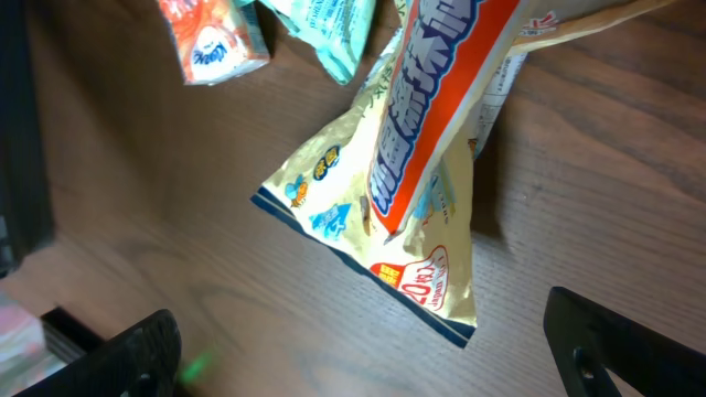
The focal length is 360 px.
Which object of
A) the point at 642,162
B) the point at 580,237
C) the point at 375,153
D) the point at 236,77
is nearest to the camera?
the point at 375,153

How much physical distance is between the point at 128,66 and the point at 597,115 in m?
0.307

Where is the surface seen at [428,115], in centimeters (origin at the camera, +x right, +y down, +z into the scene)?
(2.2, -2.3, 10.1)

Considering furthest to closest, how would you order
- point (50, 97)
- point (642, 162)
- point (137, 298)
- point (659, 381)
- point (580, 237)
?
point (137, 298)
point (50, 97)
point (580, 237)
point (642, 162)
point (659, 381)

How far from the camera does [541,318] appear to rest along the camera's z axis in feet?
0.644

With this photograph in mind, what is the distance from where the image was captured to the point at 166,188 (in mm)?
298

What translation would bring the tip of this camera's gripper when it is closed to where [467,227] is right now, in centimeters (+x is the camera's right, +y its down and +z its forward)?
(5.1, -2.2, 6.0)

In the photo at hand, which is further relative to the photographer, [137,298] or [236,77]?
[137,298]

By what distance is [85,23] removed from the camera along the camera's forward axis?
27.4cm

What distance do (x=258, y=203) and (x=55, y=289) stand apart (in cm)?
42.6

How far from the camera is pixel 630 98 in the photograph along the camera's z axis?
0.149 meters

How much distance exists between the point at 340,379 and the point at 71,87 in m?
0.336

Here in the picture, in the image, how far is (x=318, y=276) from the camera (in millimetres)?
257

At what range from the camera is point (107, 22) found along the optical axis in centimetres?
26.4

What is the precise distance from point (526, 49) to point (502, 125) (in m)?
0.035

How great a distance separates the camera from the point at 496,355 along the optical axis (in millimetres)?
215

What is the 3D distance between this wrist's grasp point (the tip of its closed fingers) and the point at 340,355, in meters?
0.198

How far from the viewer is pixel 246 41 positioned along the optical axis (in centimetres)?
19.3

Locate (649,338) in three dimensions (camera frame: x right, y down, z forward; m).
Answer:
(0.057, 0.027, 0.067)

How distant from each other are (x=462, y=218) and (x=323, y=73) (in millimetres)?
115

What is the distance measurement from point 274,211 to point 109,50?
0.199 metres

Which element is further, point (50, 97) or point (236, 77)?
point (50, 97)

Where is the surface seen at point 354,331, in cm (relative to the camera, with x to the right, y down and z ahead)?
(0.4, 9.7, 25.9)

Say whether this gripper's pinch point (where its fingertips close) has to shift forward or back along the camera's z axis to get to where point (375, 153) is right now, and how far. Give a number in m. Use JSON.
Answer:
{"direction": "forward", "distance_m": 0.039}

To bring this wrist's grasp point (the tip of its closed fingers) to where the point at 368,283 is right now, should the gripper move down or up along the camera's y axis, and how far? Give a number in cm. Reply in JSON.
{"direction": "down", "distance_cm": 2.3}

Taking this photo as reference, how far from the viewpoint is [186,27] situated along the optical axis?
204mm
